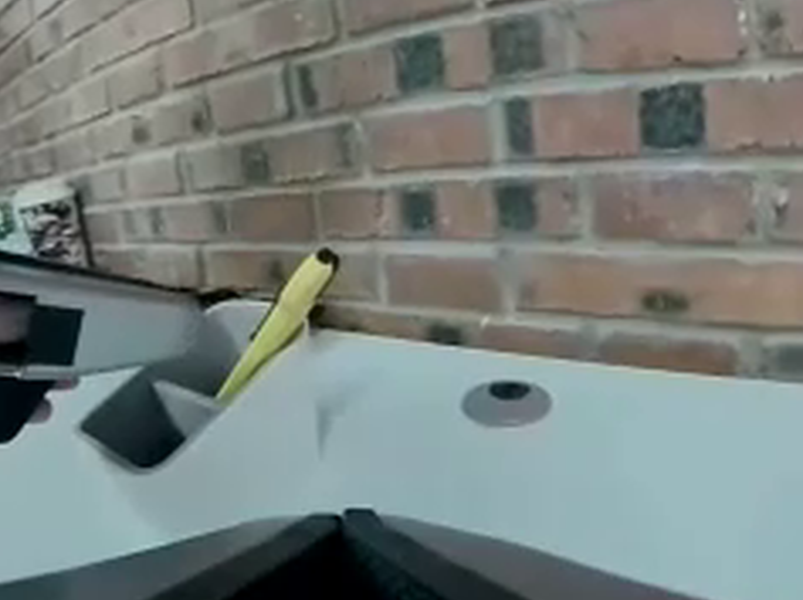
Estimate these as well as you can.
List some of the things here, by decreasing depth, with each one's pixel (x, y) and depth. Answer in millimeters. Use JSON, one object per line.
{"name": "gray pen holder", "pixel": [160, 408], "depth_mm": 283}
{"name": "yellow marker", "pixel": [282, 323], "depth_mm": 248}

